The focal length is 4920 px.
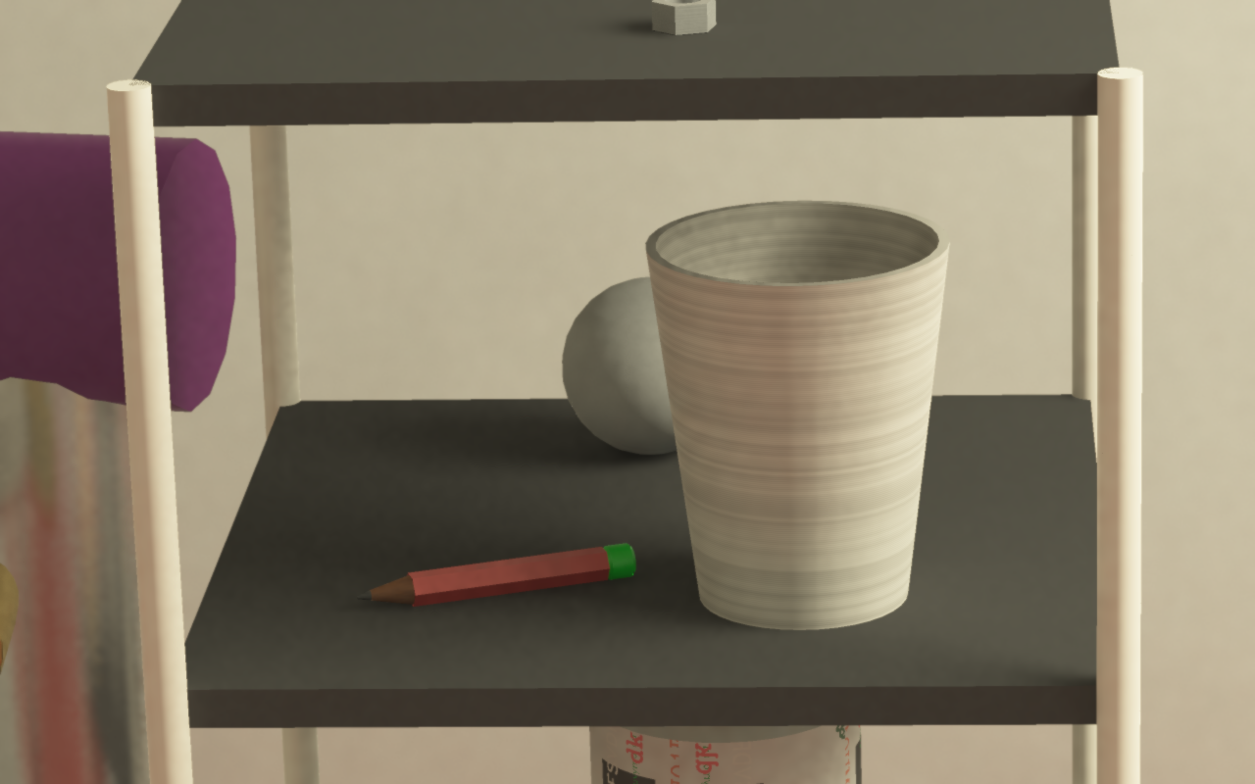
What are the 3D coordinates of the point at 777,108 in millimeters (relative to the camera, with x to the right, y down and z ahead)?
(40, -77, 1332)

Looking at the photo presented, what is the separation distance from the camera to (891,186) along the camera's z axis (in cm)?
209.8

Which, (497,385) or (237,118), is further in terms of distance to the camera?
(497,385)

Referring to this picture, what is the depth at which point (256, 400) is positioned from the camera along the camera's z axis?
2.183 metres

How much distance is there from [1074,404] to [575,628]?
0.834ft

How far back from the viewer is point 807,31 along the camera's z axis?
4.518 feet

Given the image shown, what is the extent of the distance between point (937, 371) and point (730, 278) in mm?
668

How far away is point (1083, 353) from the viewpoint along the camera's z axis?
1.617m

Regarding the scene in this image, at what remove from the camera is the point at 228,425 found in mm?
2190

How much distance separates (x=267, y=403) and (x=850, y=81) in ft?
1.218

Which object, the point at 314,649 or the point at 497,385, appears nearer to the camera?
the point at 314,649

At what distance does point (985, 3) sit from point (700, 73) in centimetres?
10.9

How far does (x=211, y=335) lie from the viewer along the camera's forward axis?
1694 millimetres

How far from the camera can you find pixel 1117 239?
1.332m

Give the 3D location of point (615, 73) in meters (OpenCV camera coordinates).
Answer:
(-0.003, -0.086, 1.338)

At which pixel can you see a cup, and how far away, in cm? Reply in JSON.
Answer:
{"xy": [800, 401], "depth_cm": 139.5}

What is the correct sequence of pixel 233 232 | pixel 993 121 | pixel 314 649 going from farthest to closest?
pixel 993 121
pixel 233 232
pixel 314 649

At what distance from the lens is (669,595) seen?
4.780ft
